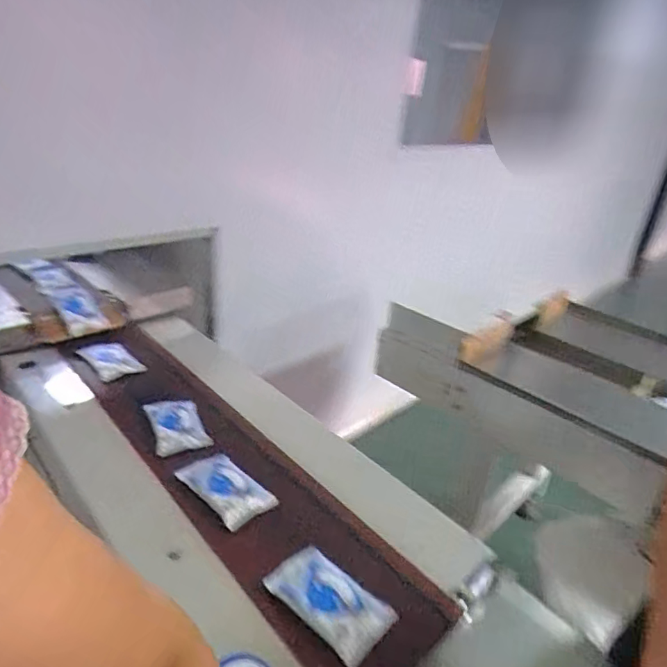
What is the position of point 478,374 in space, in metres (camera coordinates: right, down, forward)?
(0.343, 0.098, 1.199)

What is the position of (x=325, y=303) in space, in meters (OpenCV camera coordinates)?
(-0.026, -0.097, 1.666)

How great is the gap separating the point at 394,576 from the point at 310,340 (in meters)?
1.151

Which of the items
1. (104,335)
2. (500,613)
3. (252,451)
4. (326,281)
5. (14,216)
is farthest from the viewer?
(326,281)

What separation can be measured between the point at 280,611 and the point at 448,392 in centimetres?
82.6

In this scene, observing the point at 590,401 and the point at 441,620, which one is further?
the point at 590,401

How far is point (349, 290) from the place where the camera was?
155.4 cm

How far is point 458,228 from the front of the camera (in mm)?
1192

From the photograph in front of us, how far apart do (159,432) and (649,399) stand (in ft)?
3.592

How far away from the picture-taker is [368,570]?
0.676 meters

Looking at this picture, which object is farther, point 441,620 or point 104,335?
point 104,335

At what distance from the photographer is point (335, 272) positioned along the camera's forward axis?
158.3 centimetres

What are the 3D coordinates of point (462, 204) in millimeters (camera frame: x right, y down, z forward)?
(272, -272, 1066)

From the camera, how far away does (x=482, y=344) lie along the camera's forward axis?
1.295 m

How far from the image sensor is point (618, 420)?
1.229m

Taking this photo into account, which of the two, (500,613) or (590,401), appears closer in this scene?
(500,613)

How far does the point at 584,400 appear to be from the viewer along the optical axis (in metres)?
1.284

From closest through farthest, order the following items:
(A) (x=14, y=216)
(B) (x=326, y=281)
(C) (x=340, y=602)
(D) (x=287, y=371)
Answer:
(C) (x=340, y=602)
(A) (x=14, y=216)
(B) (x=326, y=281)
(D) (x=287, y=371)

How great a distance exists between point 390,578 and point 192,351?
2.471ft

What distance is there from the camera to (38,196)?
123.3 cm

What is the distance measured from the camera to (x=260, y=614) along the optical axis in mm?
607

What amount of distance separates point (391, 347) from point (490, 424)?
1.126 feet

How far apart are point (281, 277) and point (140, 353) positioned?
0.807 m
